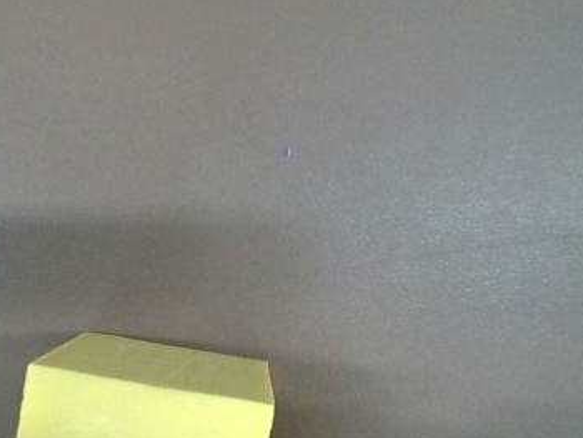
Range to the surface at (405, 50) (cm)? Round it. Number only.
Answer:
22
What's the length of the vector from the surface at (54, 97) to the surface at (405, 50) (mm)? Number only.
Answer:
121
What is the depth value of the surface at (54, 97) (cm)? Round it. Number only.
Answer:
22
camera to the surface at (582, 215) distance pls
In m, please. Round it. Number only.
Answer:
0.23
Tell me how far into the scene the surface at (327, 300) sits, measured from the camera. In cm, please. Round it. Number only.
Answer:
22
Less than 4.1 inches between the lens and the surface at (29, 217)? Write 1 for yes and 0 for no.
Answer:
0
